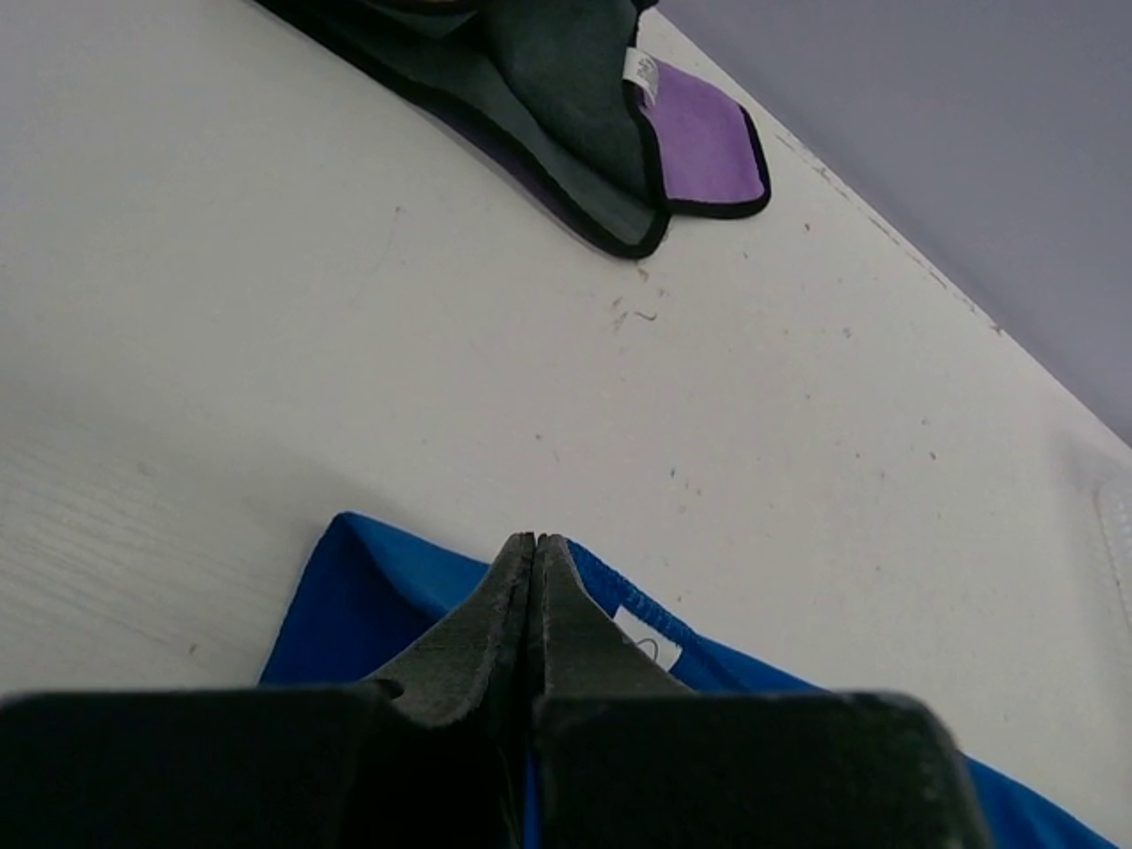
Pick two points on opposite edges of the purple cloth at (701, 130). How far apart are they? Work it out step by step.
Physical span ≈ 9.6 cm
Endpoints: (685, 73), (723, 205)
Span in pixels = √((723 − 685)² + (205 − 73)²) = 137 px
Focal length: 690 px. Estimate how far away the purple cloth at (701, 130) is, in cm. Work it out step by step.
Depth = focal length × physical span / span in pixels = 690 × 9.6 / 137 = 48.4 cm
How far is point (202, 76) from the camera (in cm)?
29.1
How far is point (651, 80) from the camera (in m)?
0.43
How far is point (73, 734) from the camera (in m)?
0.03
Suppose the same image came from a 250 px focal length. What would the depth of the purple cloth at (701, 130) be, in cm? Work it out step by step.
Depth = focal length × physical span / span in pixels = 250 × 9.6 / 137 = 17.5 cm
